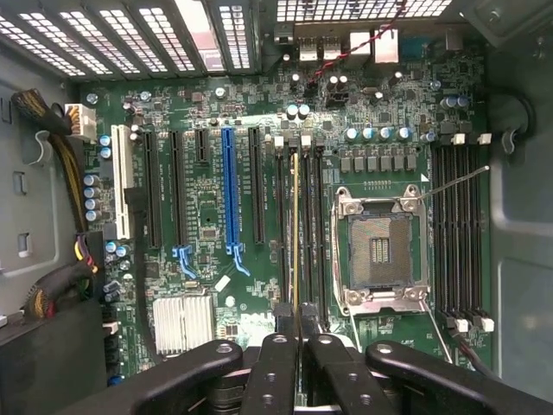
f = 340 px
[request] Looking at the empty CPU socket @ <380, 251>, how wide is it?
[reply] around 0.049 meters
[request] Checking: how far is the motherboard @ <206, 216> from my camera right now?
[reply] around 0.269 meters
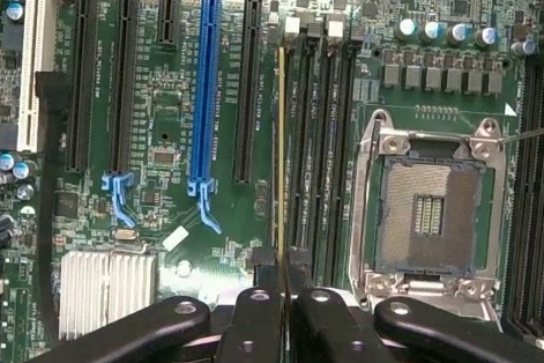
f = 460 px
[request] Looking at the empty processor socket @ <429, 212>, how wide is it?
[reply] around 0.048 meters
[request] Checking: how far is the empty processor socket @ <429, 212> from my camera right now?
[reply] around 0.229 meters
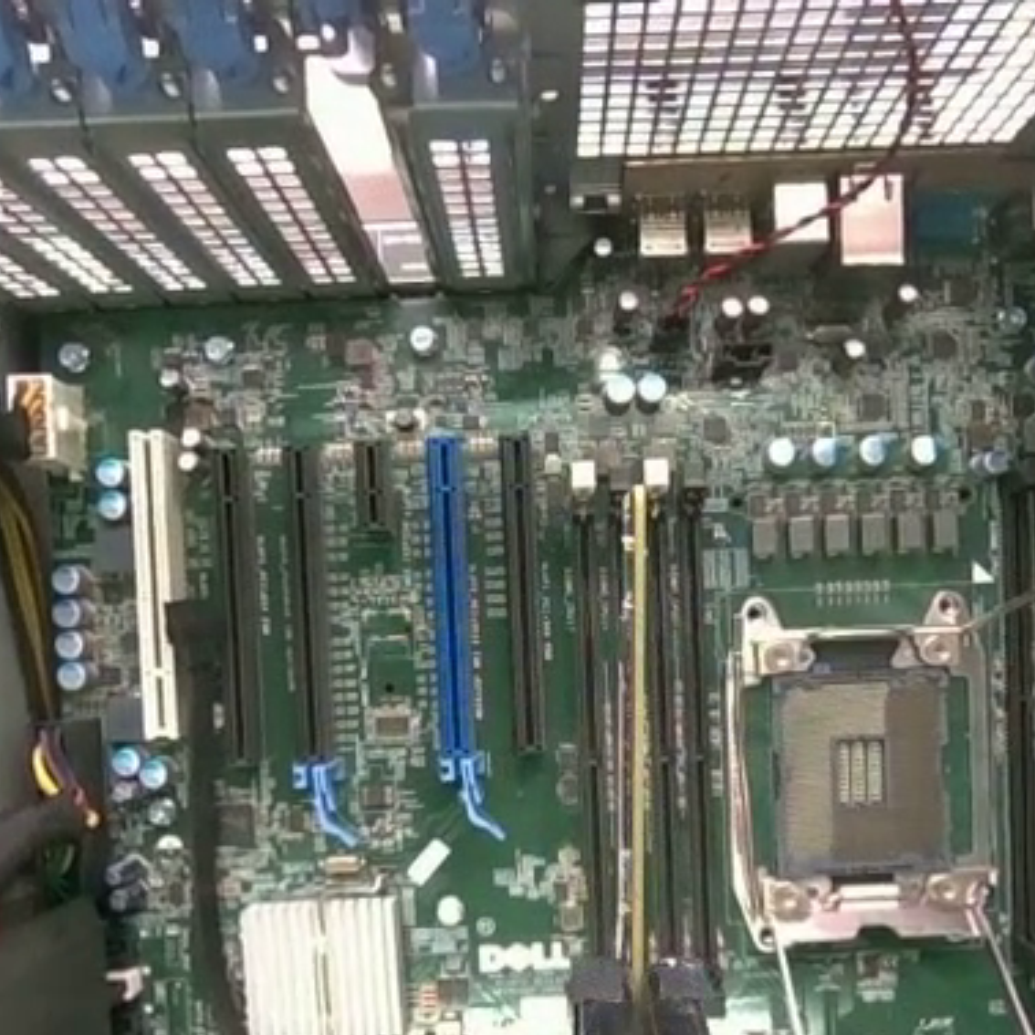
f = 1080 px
[request] Looking at the open processor socket @ <866, 754>, how wide is it?
[reply] around 0.077 meters
[request] Checking: how far is the green motherboard @ <527, 907> from my camera right now?
[reply] around 0.315 meters
